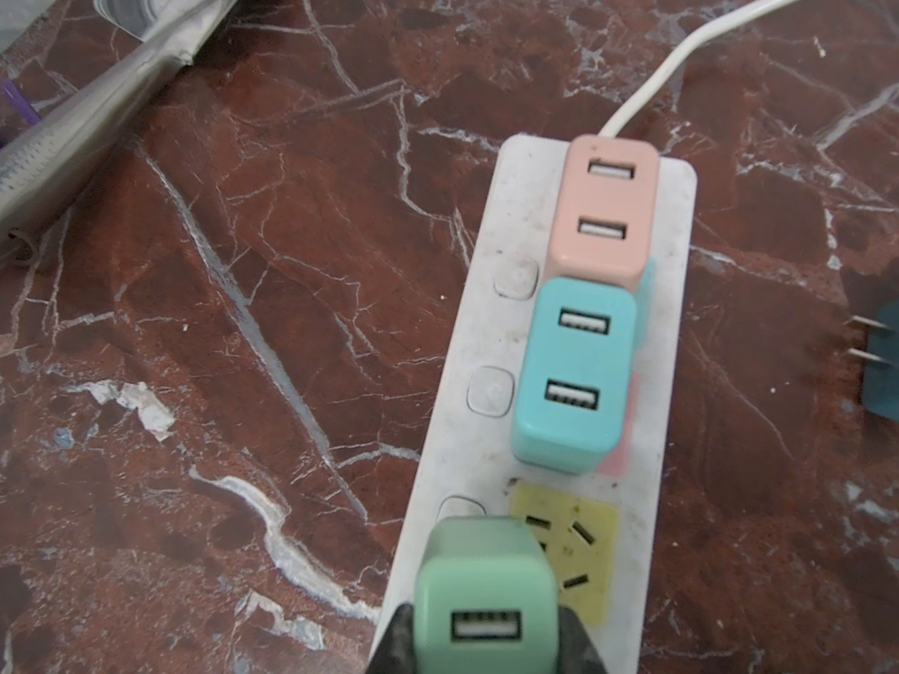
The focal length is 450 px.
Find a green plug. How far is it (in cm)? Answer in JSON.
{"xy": [483, 631], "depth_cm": 7.6}
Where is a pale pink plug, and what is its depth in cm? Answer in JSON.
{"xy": [607, 211], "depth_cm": 11.8}
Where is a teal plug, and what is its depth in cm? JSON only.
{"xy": [572, 373], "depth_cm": 10.8}
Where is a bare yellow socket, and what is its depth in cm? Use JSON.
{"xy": [569, 550], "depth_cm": 13.9}
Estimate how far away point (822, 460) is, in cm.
17.0
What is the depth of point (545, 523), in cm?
14.2
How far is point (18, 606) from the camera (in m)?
0.18
